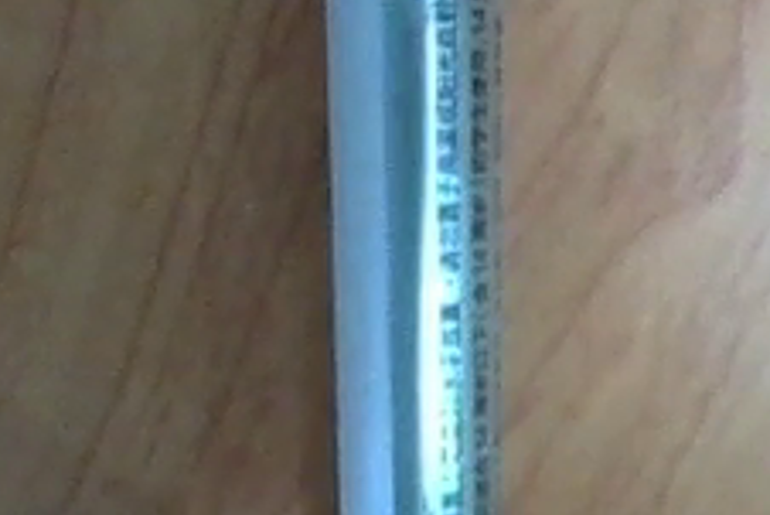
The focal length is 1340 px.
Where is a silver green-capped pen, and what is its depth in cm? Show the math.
Position in the image: (420, 342)
Edge pixels: (337, 474), (494, 473)
Size in the image = √((494 − 337)² + (474 − 473)²) = 157 px
Physical size ≈ 1.0 cm
Distance = focal length × physical size ÷ size in the image = 1340 × 1.0 ÷ 157 = 8.5 cm
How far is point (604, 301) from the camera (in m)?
0.090
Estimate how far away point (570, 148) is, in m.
0.088
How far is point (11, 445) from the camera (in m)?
0.096
